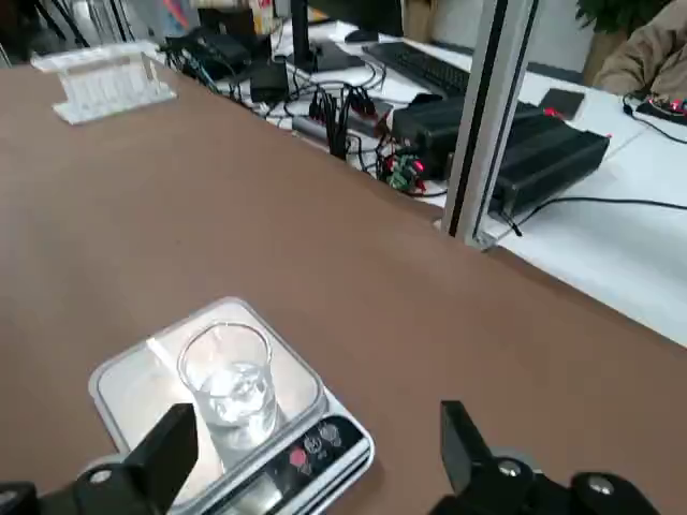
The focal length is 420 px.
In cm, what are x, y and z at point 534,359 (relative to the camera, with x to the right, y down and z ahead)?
(17.9, 9.6, 39.2)

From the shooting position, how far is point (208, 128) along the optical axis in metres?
0.778

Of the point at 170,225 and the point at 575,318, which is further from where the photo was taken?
the point at 170,225

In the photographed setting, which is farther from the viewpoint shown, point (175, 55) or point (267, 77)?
point (175, 55)

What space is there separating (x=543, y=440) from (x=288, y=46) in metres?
1.211

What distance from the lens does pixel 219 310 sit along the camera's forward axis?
385 millimetres

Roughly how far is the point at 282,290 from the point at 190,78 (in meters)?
0.762

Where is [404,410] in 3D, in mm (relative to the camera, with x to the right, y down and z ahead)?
(50, 129, 352)

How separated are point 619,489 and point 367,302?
0.361 m

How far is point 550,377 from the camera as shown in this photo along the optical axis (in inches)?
14.90

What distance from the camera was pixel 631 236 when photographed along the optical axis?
55.2 cm

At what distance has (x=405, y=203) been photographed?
1.937 ft

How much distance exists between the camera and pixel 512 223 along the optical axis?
0.561 meters

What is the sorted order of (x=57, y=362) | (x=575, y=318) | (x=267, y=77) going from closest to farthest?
(x=57, y=362) → (x=575, y=318) → (x=267, y=77)

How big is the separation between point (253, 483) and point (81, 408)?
0.580 ft

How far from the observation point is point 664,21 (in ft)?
3.184

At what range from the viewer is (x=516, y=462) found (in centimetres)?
9.6
